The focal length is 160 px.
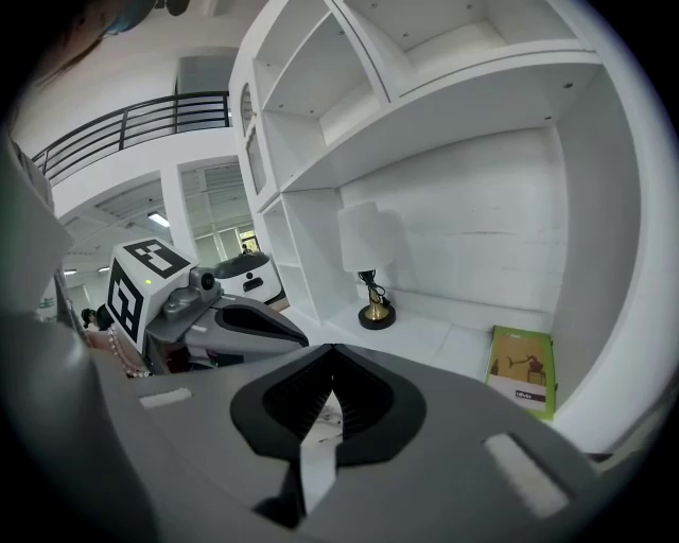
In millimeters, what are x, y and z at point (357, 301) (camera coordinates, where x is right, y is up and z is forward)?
(81, -143, 690)

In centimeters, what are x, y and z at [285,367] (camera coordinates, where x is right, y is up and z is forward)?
(-2.8, -5.2, 7.5)

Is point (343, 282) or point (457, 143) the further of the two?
point (343, 282)

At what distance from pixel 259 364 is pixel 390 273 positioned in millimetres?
548

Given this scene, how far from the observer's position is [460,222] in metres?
0.343

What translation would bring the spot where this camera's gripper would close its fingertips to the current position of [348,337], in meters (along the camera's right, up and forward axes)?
(0.040, -0.172, 0.395)

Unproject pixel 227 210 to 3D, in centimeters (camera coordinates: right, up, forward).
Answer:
(-271.2, 143.8, 334.5)

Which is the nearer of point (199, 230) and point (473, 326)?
point (473, 326)

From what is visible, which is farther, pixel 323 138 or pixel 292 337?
pixel 323 138

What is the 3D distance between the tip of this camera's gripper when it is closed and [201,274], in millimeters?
136

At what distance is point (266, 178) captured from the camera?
0.477 meters

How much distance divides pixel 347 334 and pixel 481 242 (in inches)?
18.68

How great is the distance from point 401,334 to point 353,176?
0.521 meters

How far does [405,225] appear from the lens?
0.465 m

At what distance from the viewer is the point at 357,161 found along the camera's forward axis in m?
0.352

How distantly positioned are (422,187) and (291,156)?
0.432 meters

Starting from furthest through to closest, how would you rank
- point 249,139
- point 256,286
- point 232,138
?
point 232,138 → point 256,286 → point 249,139

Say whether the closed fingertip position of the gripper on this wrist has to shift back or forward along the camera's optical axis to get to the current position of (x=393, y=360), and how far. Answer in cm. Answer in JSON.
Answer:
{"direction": "back", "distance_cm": 2.6}

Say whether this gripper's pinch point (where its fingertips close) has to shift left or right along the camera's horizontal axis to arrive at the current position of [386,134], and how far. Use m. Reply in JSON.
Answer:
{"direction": "right", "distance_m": 0.092}

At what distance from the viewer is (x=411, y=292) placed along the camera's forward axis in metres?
0.526

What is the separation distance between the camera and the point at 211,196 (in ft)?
8.362

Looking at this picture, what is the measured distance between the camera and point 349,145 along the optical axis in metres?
0.257

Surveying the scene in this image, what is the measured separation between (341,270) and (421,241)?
0.321 metres

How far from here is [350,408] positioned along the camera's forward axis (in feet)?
0.271

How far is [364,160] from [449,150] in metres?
0.217

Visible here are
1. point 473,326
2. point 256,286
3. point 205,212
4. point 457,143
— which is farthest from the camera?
point 205,212

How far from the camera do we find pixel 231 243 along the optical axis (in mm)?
4083
